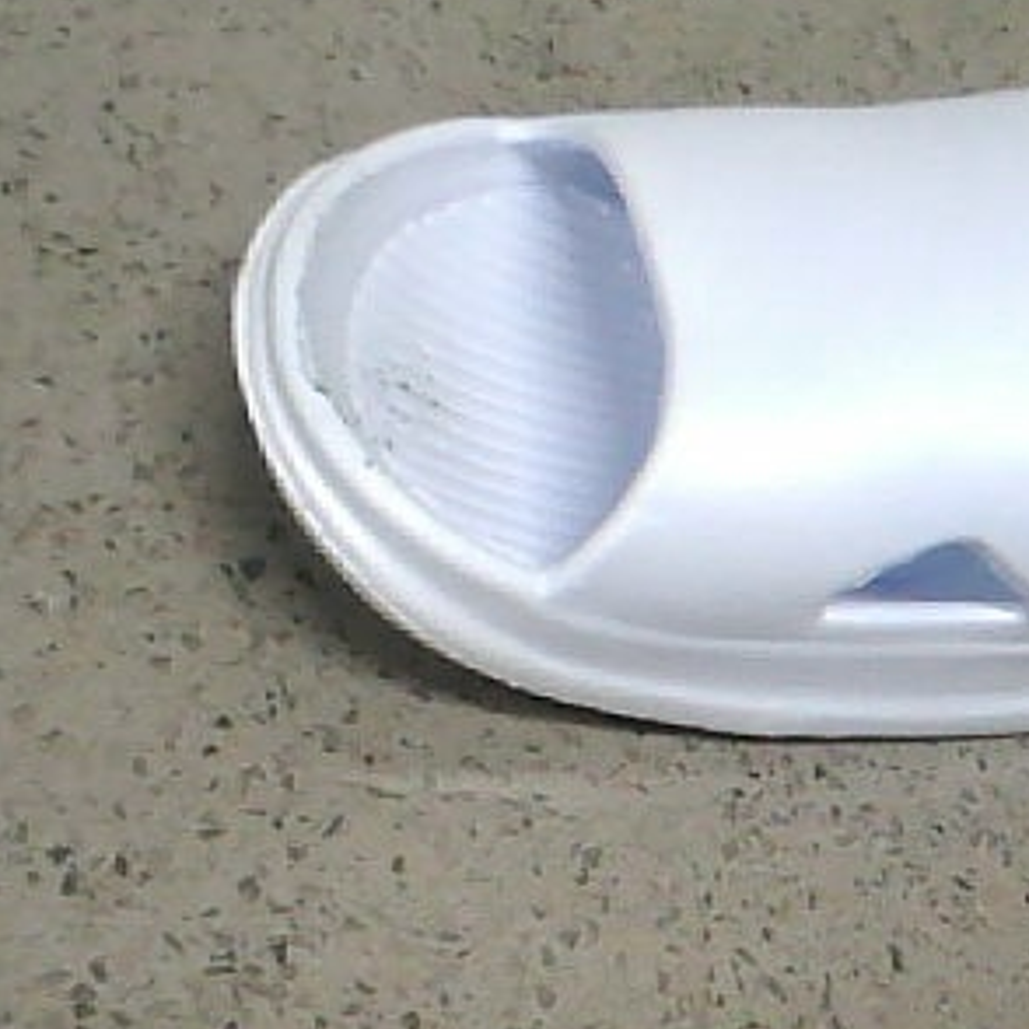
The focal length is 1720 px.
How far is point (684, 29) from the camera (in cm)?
31.7
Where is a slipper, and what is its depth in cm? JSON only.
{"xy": [764, 421], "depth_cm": 21.3}
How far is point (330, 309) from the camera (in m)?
0.214
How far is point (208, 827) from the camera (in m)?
0.208
